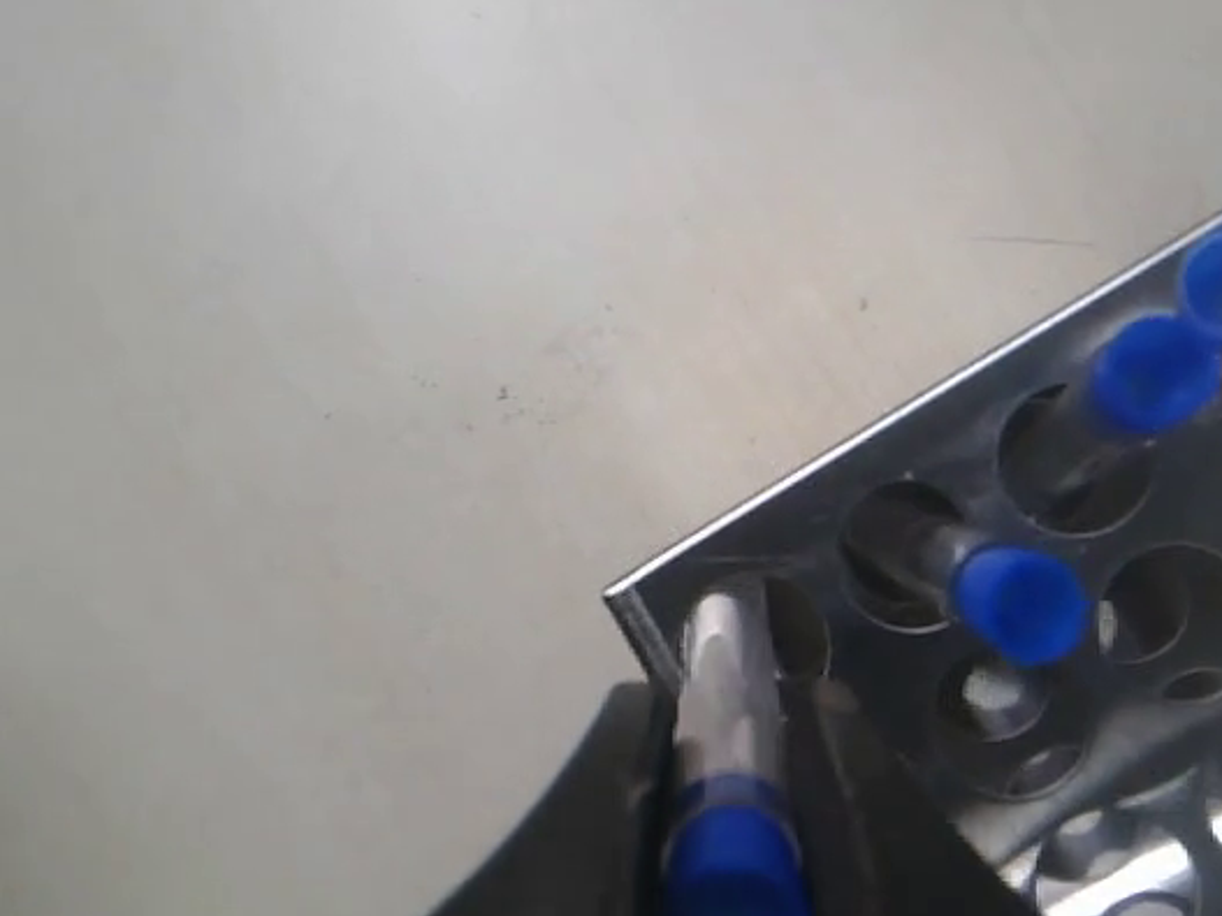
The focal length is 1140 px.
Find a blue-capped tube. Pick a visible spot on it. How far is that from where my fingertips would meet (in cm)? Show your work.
Where the fingertips would meet: pixel (734, 765), depth ≈ 12.0 cm
Blue-capped tube: pixel (1151, 379), depth ≈ 12.6 cm
Ahead = object depth − fingertip depth = 12.6 − 12.0 = 0.6 cm
Right of the fingertips ≈ 4.6 cm
Down from the fingertips ≈ -4.1 cm
Total distance = √(ahead² + right² + down²) = √(0.6² + 4.6² + (-4.1)²) = 6.2 cm
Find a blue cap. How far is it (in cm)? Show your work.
Position in the image: (1023, 599)
Opposite edges: (970, 555), (1074, 644)
Apparent span = √((1074 − 970)² + (644 − 555)²) = 137 px
Physical span ≈ 1.5 cm
Depth = focal length × physical span ÷ apparent span = 1140 × 1.5 ÷ 137 = 12.5 cm
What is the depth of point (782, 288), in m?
0.249
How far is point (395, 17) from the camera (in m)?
0.264
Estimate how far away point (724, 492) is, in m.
0.248
